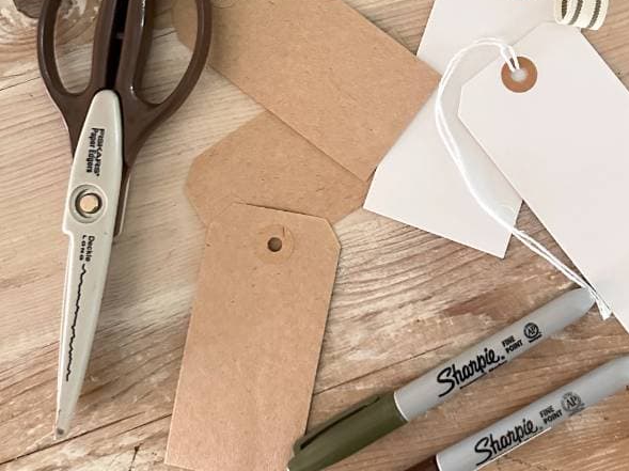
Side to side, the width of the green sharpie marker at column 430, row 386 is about 0.5 inches.
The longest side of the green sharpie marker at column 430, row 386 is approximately 5.3 inches.
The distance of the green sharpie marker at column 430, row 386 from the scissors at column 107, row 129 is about 6.3 inches.
